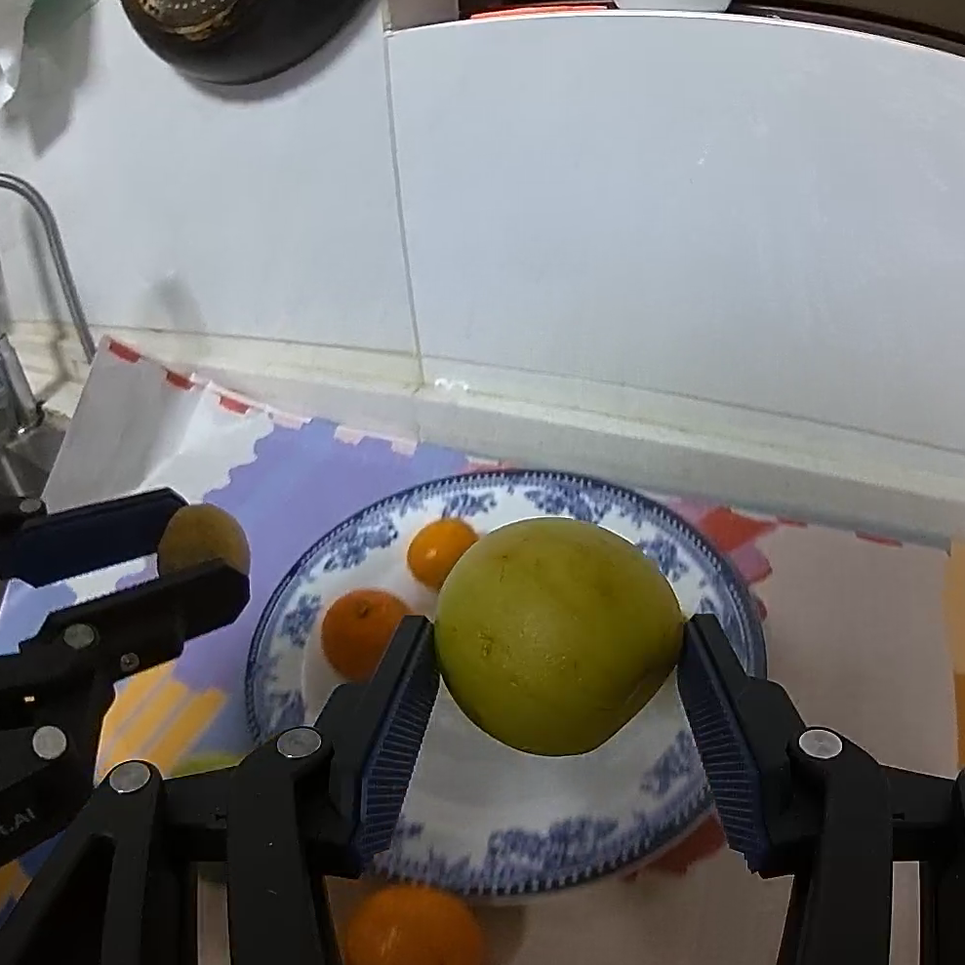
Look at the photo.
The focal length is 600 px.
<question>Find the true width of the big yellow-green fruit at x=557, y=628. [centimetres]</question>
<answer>4.5 centimetres.</answer>
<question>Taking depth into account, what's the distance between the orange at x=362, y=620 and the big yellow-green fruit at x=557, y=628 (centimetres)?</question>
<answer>14.4 centimetres.</answer>
